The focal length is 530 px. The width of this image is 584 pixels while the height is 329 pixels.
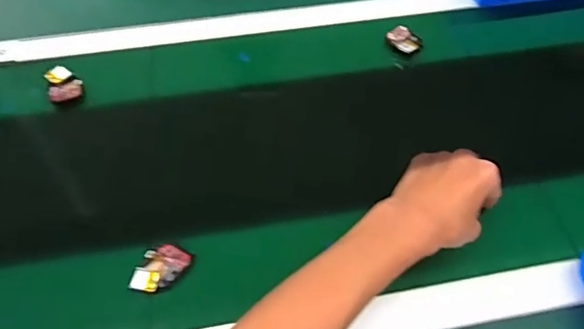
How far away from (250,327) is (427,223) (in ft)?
0.537

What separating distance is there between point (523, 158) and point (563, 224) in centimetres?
46.6

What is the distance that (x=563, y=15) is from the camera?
2.434ft

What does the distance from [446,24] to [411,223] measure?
42.4 cm

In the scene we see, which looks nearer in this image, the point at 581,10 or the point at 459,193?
the point at 459,193

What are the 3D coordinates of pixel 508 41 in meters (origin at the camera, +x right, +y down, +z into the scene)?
(0.294, -0.167, 0.701)

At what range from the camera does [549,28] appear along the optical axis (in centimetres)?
72.4

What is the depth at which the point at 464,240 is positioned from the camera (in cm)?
43.7

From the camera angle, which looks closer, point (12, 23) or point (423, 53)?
point (423, 53)

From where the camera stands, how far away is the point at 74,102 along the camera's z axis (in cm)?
66.6

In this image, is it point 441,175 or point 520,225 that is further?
point 520,225

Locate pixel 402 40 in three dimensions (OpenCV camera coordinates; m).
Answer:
(0.146, -0.163, 0.691)

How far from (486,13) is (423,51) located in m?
0.134

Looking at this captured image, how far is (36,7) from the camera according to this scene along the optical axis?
90.4 centimetres

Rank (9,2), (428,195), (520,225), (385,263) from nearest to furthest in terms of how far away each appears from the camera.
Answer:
1. (385,263)
2. (428,195)
3. (520,225)
4. (9,2)

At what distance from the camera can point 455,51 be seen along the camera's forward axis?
0.685m

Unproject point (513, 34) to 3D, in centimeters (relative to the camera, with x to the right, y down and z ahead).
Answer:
(30.4, -17.9, 71.2)

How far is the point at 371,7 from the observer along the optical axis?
0.763 meters

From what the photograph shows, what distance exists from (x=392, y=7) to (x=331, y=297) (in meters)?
0.530

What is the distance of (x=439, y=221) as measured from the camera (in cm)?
41.3

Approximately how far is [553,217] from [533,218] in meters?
0.020

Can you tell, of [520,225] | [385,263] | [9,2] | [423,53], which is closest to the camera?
[385,263]

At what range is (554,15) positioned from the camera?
74.3 centimetres
